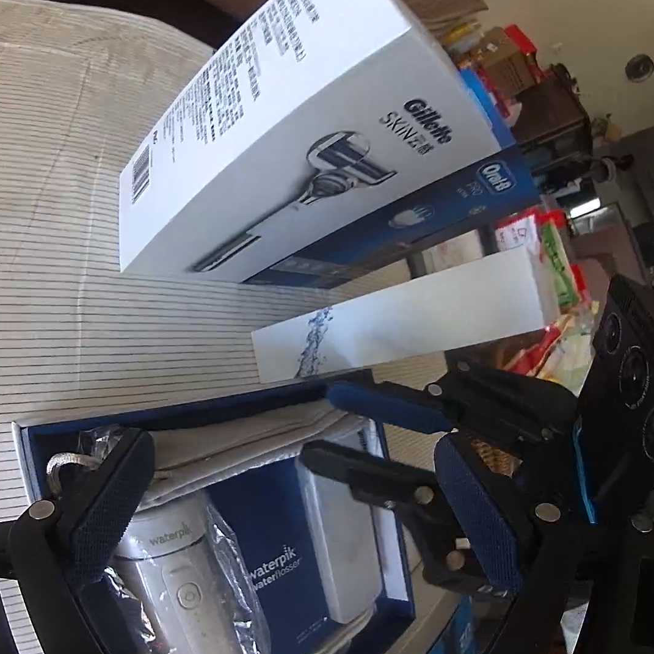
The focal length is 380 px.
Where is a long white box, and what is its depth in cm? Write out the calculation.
Location: (401, 316)
Opposite edges: (394, 285), (412, 356)
Size in pixels = √((412 - 394)² + (356 - 285)²) = 73 px
True size ≈ 3.9 cm
Depth = focal length × true size / size in pixels = 380 × 3.9 / 73 = 20.3 cm
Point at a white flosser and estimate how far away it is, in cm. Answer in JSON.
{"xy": [182, 592], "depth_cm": 10.9}
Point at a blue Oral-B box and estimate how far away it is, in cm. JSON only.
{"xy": [427, 214], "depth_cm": 22.2}
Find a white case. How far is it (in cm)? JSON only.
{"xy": [348, 548], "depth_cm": 18.8}
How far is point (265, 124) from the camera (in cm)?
12.4
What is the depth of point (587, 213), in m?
2.81
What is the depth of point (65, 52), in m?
0.21
